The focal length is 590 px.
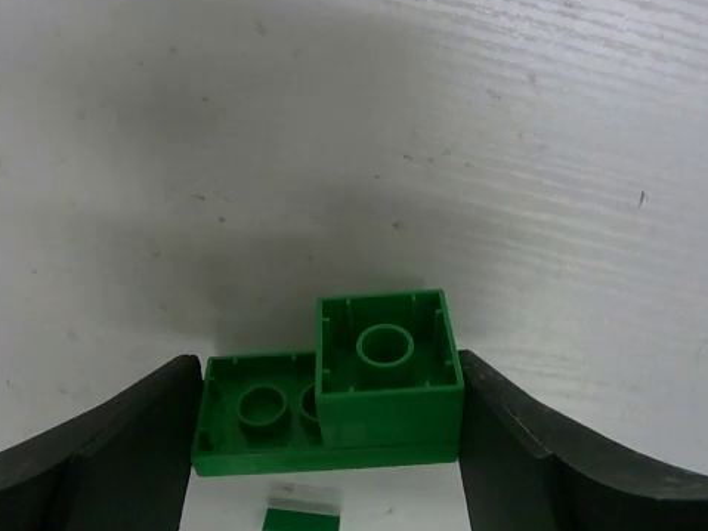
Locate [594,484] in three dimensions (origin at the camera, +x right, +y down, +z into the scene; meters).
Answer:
(0.027, 0.024, 0.064)

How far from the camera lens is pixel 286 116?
14.1cm

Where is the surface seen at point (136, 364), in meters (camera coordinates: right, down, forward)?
(-0.063, 0.029, 0.167)

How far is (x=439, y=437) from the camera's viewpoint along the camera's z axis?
0.128m

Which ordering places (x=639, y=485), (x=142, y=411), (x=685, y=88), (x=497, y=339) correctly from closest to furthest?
(x=639, y=485) → (x=142, y=411) → (x=685, y=88) → (x=497, y=339)

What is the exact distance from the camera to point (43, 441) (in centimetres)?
8.8

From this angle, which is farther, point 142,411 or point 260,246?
point 260,246

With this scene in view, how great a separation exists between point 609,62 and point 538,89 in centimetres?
1.6

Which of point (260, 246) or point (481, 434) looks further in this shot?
point (260, 246)

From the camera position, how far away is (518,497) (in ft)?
0.297

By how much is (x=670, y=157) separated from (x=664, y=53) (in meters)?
0.024

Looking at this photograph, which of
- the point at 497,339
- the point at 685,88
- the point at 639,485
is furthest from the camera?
the point at 497,339

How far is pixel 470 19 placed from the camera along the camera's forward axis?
13.3 centimetres

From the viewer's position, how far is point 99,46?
13.8 cm

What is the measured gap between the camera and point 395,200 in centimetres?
14.7

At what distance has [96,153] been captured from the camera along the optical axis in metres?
0.147

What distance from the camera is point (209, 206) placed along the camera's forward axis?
150 millimetres

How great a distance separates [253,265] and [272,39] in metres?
0.056

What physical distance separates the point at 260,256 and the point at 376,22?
6.3cm

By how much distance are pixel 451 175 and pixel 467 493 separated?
0.074 m

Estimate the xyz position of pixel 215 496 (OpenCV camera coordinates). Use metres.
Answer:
(-0.044, 0.073, 0.182)

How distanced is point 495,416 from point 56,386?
13.3cm

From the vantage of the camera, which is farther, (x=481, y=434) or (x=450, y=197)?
(x=450, y=197)
